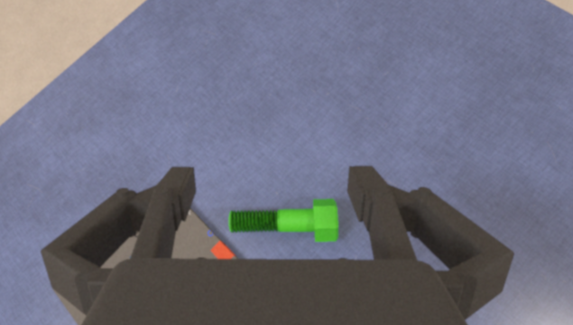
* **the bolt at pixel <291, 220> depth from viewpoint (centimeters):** 31.0
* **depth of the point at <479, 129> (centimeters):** 34.9
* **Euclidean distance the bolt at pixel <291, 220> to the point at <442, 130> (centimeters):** 16.4
